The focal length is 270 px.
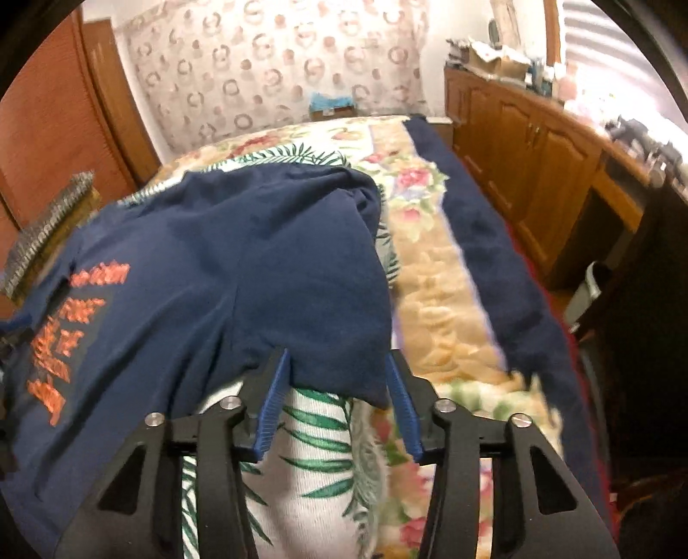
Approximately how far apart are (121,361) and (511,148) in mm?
1502

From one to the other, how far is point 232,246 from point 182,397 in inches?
4.47

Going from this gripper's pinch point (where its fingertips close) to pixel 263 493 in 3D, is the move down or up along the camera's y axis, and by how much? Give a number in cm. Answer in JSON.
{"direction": "down", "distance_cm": 5.4}

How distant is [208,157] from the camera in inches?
45.07

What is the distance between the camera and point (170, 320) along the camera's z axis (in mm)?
152

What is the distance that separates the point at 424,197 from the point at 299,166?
19.21 inches

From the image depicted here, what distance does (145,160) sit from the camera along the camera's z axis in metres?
1.644

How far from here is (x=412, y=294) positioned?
0.459 metres

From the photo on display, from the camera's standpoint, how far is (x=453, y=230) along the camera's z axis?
0.547m

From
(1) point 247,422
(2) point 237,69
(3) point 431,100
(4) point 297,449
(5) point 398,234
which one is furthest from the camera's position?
(3) point 431,100

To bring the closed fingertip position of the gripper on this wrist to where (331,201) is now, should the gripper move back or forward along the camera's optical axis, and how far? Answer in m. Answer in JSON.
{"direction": "forward", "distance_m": 0.063}

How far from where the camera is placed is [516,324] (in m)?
0.373

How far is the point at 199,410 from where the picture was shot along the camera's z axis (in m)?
0.116

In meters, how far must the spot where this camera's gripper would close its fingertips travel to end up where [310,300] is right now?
0.034

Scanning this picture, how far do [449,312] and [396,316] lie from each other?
0.307 ft

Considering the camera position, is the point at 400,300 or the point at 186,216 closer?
the point at 186,216

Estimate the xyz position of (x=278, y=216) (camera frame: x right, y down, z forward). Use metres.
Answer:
(-0.044, -0.052, 0.197)

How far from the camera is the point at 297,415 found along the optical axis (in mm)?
110

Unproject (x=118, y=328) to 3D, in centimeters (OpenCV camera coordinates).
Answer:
(-17.8, 3.6, 16.2)

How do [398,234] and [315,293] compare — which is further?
[398,234]

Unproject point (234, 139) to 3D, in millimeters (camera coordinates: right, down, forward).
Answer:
(-575, -826, 1268)

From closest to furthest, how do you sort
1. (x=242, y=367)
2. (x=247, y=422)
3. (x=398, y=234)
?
(x=247, y=422), (x=242, y=367), (x=398, y=234)

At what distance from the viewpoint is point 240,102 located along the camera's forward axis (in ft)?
5.216

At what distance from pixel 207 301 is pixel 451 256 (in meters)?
0.471

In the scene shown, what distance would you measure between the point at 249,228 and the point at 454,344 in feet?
1.123

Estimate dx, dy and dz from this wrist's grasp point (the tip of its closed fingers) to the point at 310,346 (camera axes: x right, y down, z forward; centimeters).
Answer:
(-1.4, -0.7, -0.2)

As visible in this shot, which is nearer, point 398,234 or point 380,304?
point 380,304
